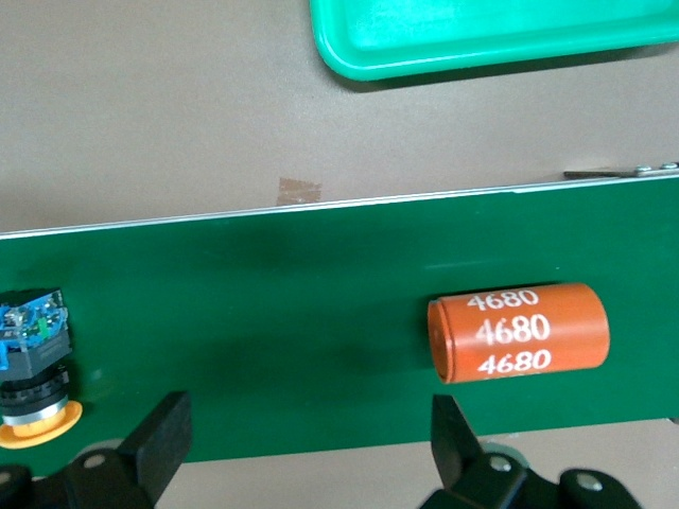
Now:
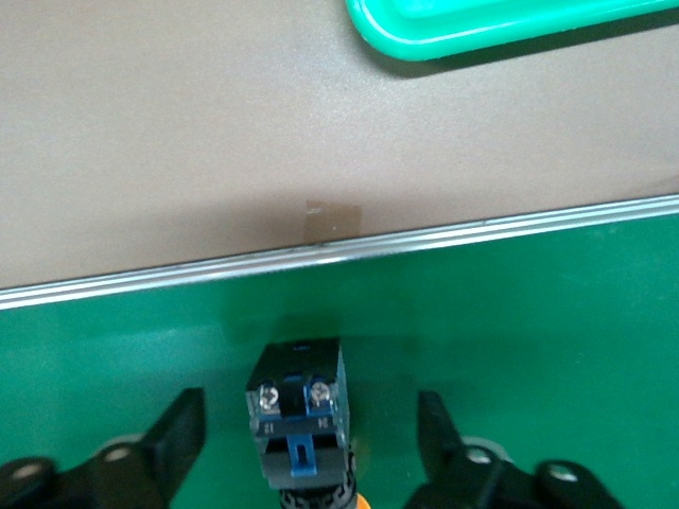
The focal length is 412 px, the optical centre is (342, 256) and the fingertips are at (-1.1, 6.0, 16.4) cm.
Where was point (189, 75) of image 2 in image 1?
[197, 79]
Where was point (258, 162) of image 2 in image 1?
[245, 147]
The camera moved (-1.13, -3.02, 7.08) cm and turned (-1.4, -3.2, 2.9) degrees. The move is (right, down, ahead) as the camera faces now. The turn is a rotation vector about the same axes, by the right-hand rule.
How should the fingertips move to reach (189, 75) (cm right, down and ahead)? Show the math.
Match in image 1: (197, 79)
Lens distortion: small
With the camera's turn undone = (197, 79) rotated by (1.4, 3.2, -2.9) degrees = (212, 77)
Parallax in x = 212 - 189 = 23 px
Pixels from centre = 212 - 342 = -130 px
Depth = (focal length * move right - pixels from centre * move ahead) / parallax = (412 * (-1.13) - (-130) * 7.08) / 23 = (-465.56 - (-920.4)) / 23 = 454.84 / 23 = 19.8 cm
Right of the camera = (x - centre x) * depth / focal length = (189 - 342) * 19.8 / 412 = -7.4 cm
Down from the camera = (y - centre y) * depth / focal length = (75 - 256) * 19.8 / 412 = -8.7 cm
From the fingertips = (right, down, depth) - fingertips = (-7.4, -8.7, 19.8) - (-1.1, 6.0, 16.4) = (-6.3, -14.7, 3.4) cm
Is that point where the fingertips would close? no
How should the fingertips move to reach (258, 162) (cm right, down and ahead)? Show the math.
Match in image 1: (245, 147)
Lens distortion: small
With the camera's turn undone = (245, 147) rotated by (1.4, 3.2, -2.9) degrees = (263, 142)
Parallax in y = 142 - 162 = -20 px
Pixels from centre = 142 - 256 = -114 px
Depth = (focal length * move down - pixels from centre * move ahead) / parallax = (412 * (-3.02) - (-114) * 7.08) / (-20) = (-1244.24 - (-807.12)) / (-20) = -437.12 / (-20) = 21.9 cm
Right of the camera = (x - centre x) * depth / focal length = (258 - 342) * 21.9 / 412 = -4.5 cm
Down from the camera = (y - centre y) * depth / focal length = (162 - 256) * 21.9 / 412 = -5.0 cm
From the fingertips = (right, down, depth) - fingertips = (-4.5, -5.0, 21.9) - (-1.1, 6.0, 16.4) = (-3.4, -11.0, 5.5) cm
Is that point where the fingertips would close? no
